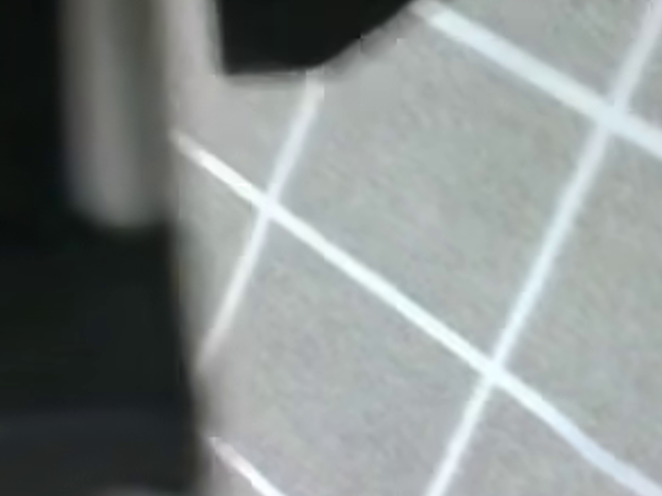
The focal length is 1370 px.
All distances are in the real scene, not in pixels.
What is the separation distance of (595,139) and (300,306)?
5.7cm

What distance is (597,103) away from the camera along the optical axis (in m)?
0.18

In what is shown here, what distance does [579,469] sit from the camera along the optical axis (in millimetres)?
182

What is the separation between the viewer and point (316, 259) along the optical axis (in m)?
0.21

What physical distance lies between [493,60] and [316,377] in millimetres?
57

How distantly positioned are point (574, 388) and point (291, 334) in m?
0.05

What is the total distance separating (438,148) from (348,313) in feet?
0.10

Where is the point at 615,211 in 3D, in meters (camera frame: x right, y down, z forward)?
(0.037, -0.005, 0.178)

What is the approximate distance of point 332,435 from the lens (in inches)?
8.27

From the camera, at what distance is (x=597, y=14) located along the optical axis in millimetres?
180

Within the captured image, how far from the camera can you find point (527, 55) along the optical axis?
187 mm

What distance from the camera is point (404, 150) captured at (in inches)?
7.91

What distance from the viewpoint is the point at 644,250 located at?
0.575 ft

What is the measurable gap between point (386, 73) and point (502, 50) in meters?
0.02

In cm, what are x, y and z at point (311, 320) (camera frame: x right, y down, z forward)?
(-0.3, 1.1, 21.3)

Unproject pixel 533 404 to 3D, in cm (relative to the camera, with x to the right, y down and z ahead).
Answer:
(2.8, 2.1, 18.6)

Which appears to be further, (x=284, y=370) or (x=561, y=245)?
(x=284, y=370)

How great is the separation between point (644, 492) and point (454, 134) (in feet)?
0.19

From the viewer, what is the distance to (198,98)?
0.23 m
